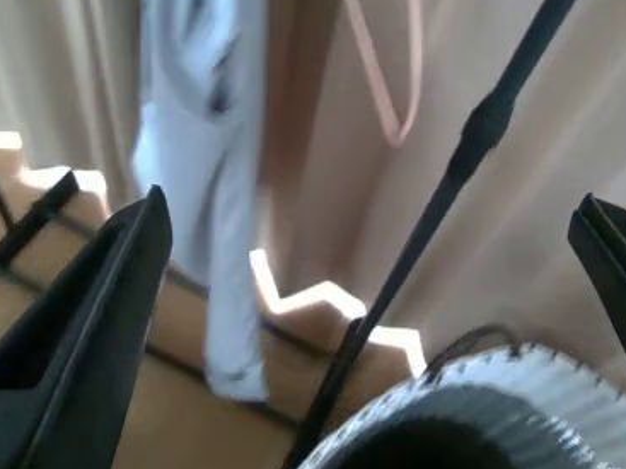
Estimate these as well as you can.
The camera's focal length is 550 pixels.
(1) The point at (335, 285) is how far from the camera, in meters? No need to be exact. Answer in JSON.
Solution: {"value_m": 1.21}
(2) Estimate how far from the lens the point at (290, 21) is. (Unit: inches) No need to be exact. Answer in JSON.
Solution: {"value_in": 29}
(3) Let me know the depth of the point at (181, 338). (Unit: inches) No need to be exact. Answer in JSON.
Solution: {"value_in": 46}
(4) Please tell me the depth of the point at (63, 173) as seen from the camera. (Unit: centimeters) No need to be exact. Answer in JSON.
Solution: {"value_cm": 135}
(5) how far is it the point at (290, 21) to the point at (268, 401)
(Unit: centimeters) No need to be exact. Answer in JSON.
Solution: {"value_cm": 72}
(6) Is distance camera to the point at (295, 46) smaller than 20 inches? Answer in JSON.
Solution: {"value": false}
